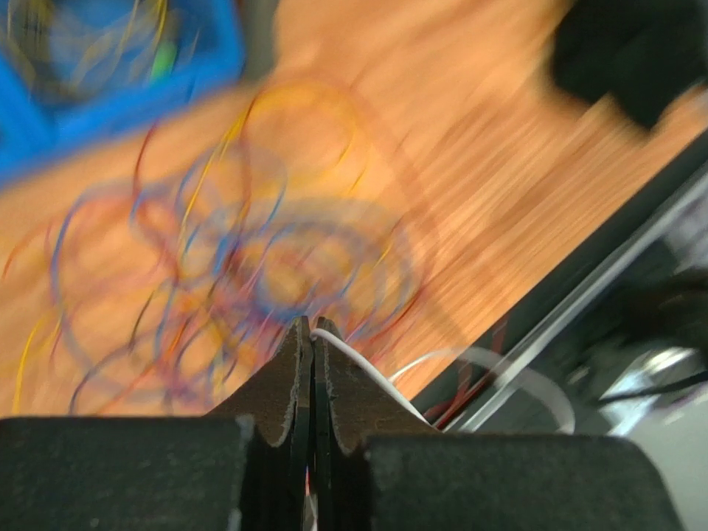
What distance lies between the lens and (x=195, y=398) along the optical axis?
0.360m

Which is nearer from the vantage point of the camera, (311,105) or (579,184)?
(311,105)

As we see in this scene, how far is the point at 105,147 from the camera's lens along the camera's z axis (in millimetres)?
360

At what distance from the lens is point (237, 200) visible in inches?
15.26

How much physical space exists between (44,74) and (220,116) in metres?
0.133

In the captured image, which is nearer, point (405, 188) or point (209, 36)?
point (209, 36)

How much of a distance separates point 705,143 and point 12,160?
2.256 ft

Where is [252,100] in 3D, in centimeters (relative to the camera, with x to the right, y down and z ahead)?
(-8.7, -14.0, 40.1)

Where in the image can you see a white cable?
[377, 377]

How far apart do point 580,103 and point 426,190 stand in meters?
0.200

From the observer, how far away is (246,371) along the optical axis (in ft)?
1.221

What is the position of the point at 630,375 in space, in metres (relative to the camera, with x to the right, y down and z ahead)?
(0.267, 0.107, 0.483)

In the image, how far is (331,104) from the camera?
0.424 m

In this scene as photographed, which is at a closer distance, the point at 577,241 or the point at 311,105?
the point at 311,105

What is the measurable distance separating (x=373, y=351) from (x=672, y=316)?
0.785 ft

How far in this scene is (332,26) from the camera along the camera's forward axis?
0.432m

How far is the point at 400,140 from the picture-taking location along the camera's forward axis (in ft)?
1.450

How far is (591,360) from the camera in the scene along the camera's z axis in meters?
0.473
